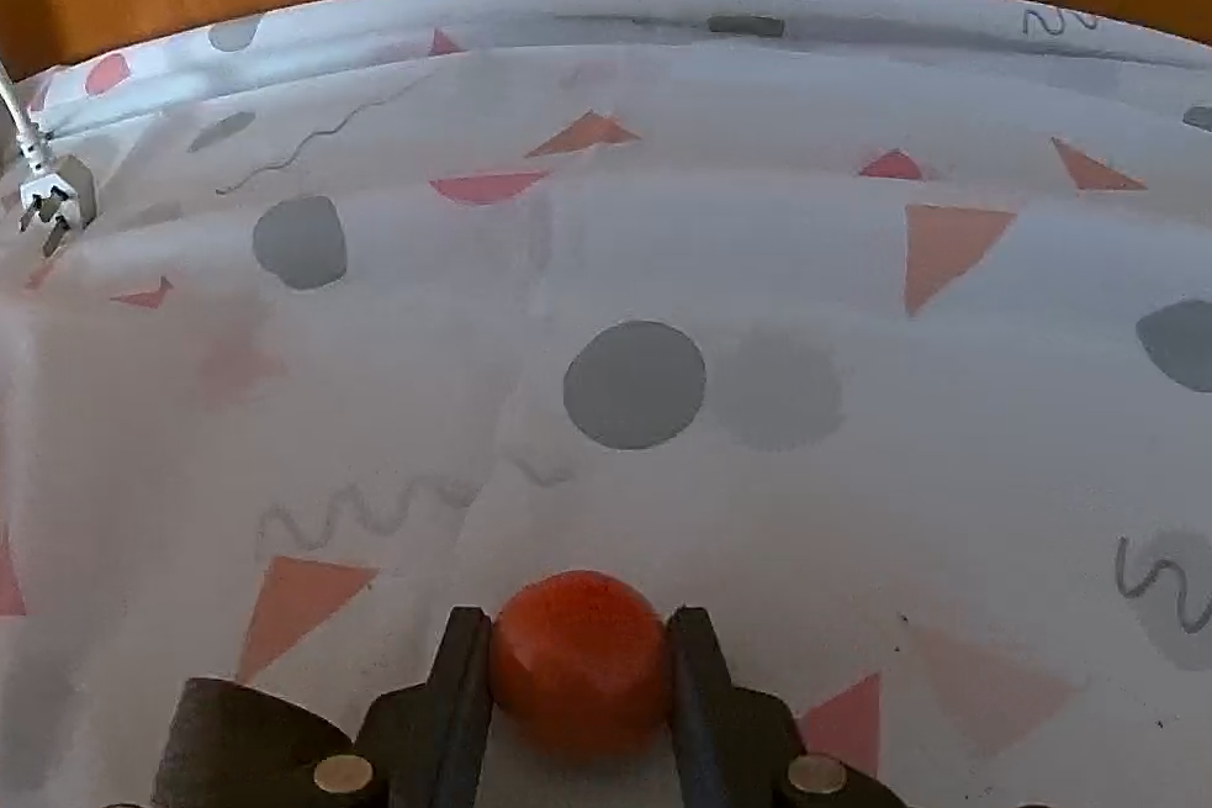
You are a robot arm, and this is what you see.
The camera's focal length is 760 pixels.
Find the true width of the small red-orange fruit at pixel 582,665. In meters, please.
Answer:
0.026 meters
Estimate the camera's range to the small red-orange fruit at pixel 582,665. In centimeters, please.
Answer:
10.7 centimeters
